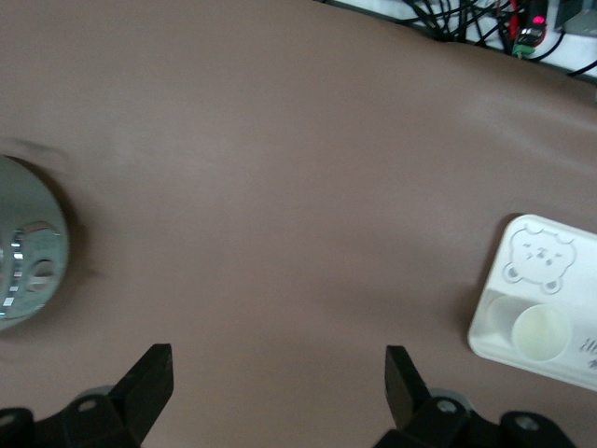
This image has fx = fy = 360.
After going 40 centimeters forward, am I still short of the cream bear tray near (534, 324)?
no

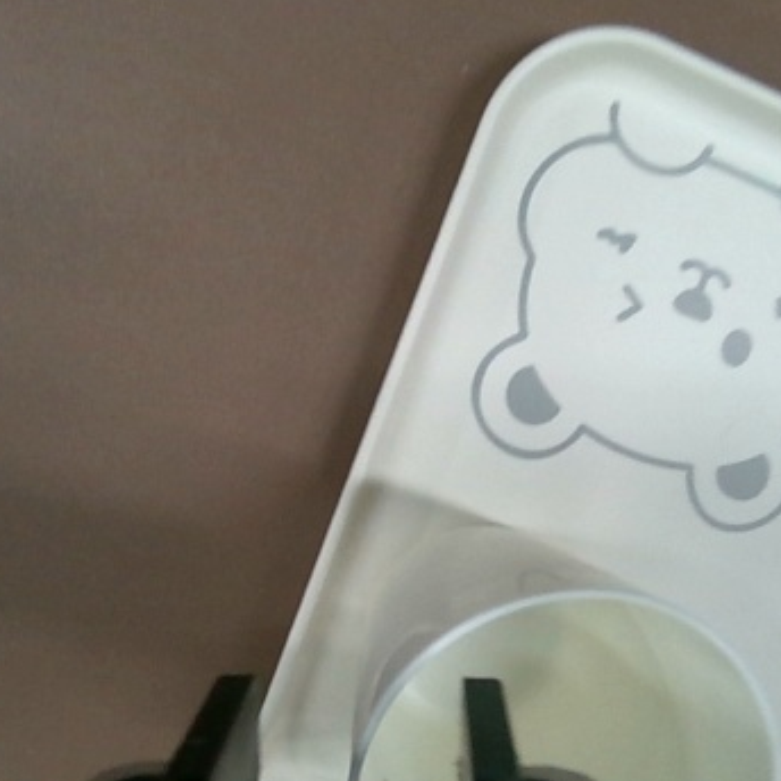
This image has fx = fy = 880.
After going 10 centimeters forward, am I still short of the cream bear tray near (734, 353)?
no

